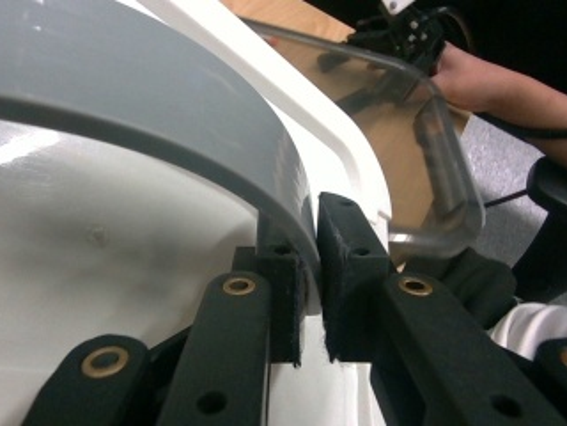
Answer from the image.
Operator: So how far away from us is point (x=339, y=22) in this picture? Answer in a sentence.
Robot: Point (x=339, y=22) lies at roughly 577mm from the camera.
Operator: What's the additional depth of point (x=546, y=105) compared with point (x=566, y=370)? Answer in a sentence.
Robot: Along the viewing axis, point (x=546, y=105) lies beyond point (x=566, y=370) by 373mm.
Operator: How far is point (x=537, y=110) from point (x=339, y=22)? Answer in a sentence.
Robot: The segment joining point (x=537, y=110) and point (x=339, y=22) has a length of 299mm.
Operator: How far is point (x=486, y=171) located from point (x=406, y=291)? Tell me briefly.
Robot: Straight-line distance, point (x=486, y=171) to point (x=406, y=291): 1531mm.
Operator: whether point (x=537, y=110) is farther from the viewer than point (x=486, y=171)
Write 1 for yes and 0 for no.
Robot: 0
